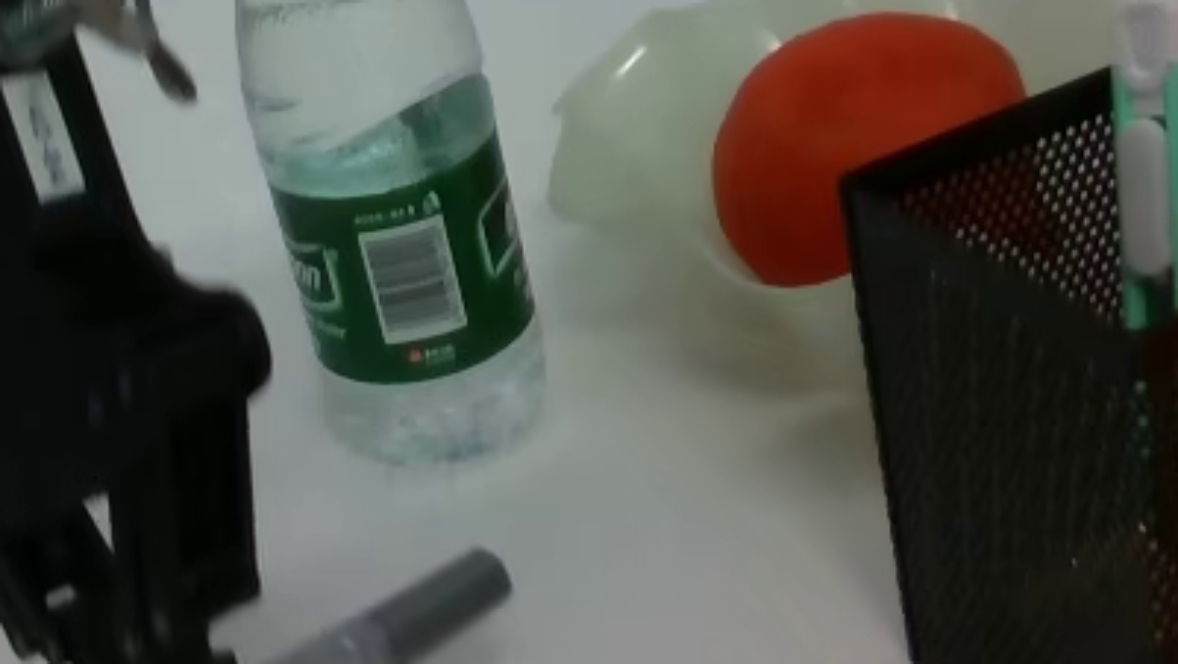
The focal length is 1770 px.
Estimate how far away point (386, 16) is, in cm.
41.2
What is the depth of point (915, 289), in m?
0.302
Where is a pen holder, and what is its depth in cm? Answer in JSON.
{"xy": [1073, 459], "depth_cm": 27.8}
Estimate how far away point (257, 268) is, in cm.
58.8
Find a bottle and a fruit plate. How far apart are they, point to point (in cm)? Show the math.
Bottle: at (356, 33), depth ≈ 41.1 cm
Fruit plate: at (641, 116), depth ≈ 52.9 cm
Offset in the image plane ≈ 8.8 cm
Depth offset = 52.9 − 41.1 = 11.8 cm
Total distance = √(offset in the image plane² + depth offset²) = √(8.8² + 11.8²) = 14.7 cm
